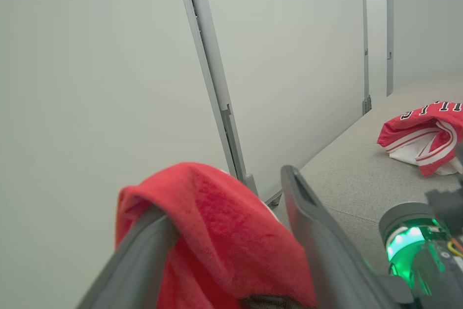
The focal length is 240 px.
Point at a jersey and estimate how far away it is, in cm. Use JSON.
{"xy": [430, 131], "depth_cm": 44.8}
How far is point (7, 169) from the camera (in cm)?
41.0
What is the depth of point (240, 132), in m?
0.81
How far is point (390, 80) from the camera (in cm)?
145.7
